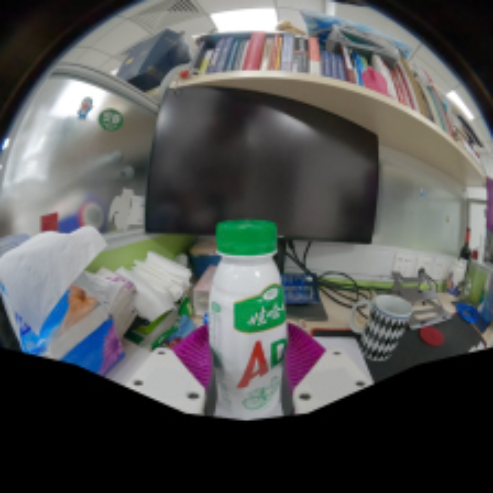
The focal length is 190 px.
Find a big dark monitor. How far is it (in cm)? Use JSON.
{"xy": [218, 155], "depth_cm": 33.9}
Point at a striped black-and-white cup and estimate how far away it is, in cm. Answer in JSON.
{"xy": [388, 320], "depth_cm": 20.6}
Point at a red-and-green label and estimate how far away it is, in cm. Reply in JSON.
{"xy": [263, 311], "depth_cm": 9.2}
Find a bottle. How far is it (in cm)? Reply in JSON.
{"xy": [247, 309], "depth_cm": 9.1}
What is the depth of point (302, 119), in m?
0.345
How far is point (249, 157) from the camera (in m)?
0.349
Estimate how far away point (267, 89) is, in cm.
30.4
